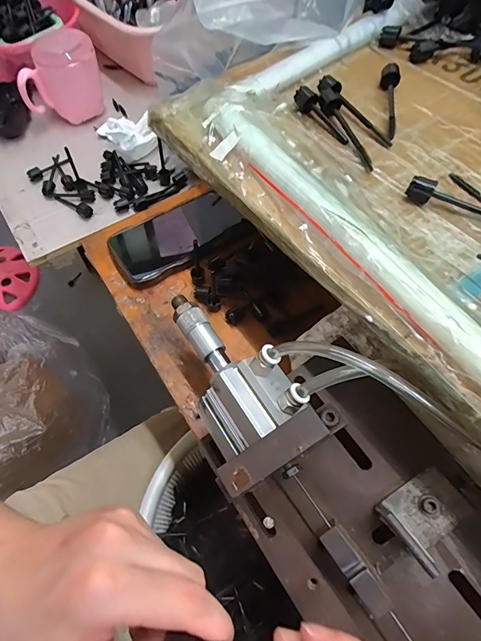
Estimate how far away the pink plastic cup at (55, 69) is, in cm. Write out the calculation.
Opposite edges: (73, 28), (73, 125)
Physical span ≈ 13.4 cm
Apparent span = 125 - 28 = 97 px
Focal length ≈ 370 px
Depth = focal length * physical span / apparent span = 370 * 13.4 / 97 = 51.1 cm
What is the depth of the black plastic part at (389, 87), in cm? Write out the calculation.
Opposite edges: (394, 63), (387, 140)
Physical span ≈ 6.3 cm
Apparent span = sqrt((394 - 387)^2 + (140 - 63)^2) = 77 px
Depth = focal length * physical span / apparent span = 370 * 6.3 / 77 = 30.3 cm
